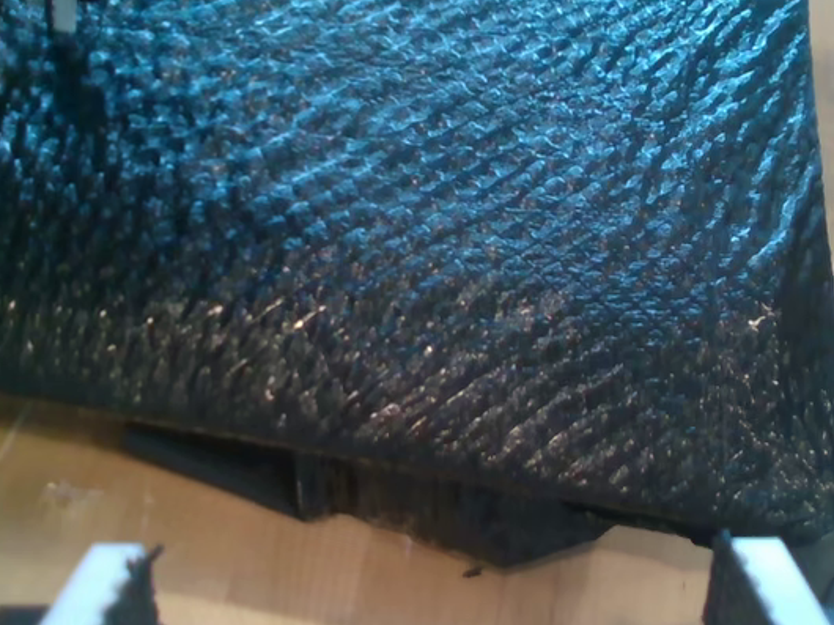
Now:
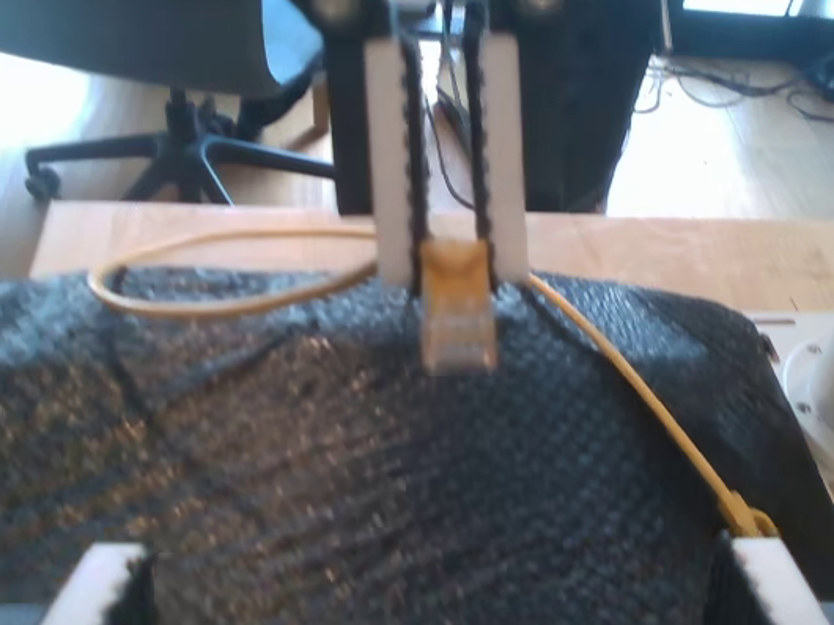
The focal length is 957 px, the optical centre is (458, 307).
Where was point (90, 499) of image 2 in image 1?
out of view
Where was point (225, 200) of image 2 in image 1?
out of view
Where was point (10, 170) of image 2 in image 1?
out of view
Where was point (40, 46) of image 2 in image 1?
out of view
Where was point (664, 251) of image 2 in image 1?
out of view
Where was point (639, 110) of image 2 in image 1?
out of view
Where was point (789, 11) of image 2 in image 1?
out of view
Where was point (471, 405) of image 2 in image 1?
out of view
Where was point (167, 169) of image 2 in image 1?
out of view
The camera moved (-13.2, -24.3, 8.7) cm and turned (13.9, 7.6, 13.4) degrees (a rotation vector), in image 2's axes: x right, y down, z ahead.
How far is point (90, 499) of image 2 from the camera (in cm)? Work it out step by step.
In image 1: out of view, so can't triangulate
Depth ≈ 43.4 cm
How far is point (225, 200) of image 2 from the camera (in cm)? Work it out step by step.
In image 1: out of view, so can't triangulate
Depth ≈ 166.6 cm
